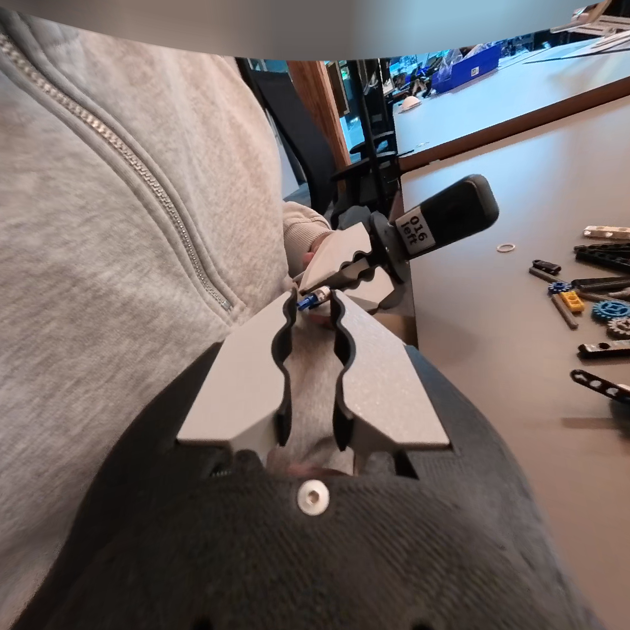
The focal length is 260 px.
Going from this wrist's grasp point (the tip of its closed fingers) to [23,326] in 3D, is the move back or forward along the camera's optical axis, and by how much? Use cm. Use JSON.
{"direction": "back", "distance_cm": 6.8}

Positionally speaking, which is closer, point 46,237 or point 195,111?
point 46,237

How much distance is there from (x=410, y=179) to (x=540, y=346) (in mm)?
551

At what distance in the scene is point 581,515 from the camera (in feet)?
0.427

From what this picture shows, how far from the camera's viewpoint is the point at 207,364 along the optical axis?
8.5 centimetres

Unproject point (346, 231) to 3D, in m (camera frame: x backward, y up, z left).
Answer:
(-0.198, 0.063, -0.024)

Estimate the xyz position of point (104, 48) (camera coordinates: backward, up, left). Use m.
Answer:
(-0.122, 0.123, 0.097)

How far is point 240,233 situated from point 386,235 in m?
0.132

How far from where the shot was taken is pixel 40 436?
0.311 ft

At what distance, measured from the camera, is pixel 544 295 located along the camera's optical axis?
238mm

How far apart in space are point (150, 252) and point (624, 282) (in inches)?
12.98

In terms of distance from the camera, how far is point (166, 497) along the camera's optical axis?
0.053 metres

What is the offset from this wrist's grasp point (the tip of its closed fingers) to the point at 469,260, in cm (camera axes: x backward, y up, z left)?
(-16.3, 5.1, -18.5)

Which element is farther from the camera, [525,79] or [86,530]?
[525,79]

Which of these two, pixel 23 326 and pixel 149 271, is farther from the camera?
pixel 149 271

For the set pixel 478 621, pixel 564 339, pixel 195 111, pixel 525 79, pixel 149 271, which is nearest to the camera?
pixel 478 621

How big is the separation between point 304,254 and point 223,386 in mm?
236

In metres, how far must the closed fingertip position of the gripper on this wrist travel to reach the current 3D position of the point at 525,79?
1.310

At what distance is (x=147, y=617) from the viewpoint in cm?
3.7

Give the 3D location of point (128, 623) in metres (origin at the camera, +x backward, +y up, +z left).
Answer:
(-0.037, -0.043, 0.026)

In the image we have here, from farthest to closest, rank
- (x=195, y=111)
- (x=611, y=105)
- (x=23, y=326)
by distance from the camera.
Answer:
(x=611, y=105) > (x=195, y=111) > (x=23, y=326)

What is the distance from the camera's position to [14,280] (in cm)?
8.3

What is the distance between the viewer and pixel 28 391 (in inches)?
3.59

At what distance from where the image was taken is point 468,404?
73 millimetres

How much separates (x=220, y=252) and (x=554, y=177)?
0.495 meters

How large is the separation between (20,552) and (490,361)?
276 mm

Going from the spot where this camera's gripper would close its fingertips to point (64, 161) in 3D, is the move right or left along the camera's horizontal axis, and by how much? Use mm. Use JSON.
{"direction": "left", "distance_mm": 94}
